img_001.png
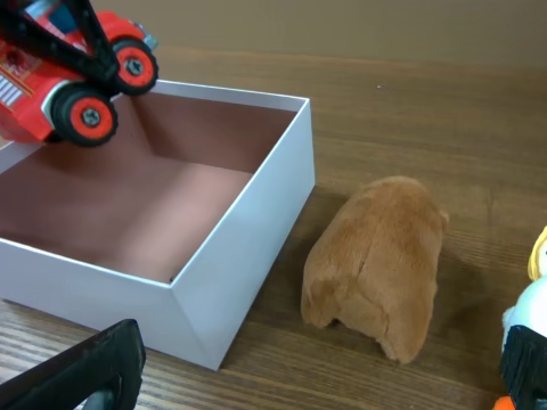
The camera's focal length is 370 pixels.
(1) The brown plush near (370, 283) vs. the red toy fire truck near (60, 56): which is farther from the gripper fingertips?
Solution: red toy fire truck
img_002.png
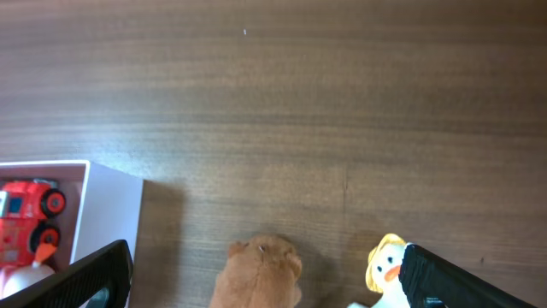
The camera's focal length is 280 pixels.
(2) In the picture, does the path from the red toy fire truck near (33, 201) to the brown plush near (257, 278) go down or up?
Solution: down
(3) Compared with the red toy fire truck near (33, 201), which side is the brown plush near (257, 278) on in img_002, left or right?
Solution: right
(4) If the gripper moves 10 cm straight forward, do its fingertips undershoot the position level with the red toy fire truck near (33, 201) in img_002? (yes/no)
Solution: Yes.
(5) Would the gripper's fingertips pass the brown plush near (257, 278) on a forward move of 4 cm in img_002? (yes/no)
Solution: No.
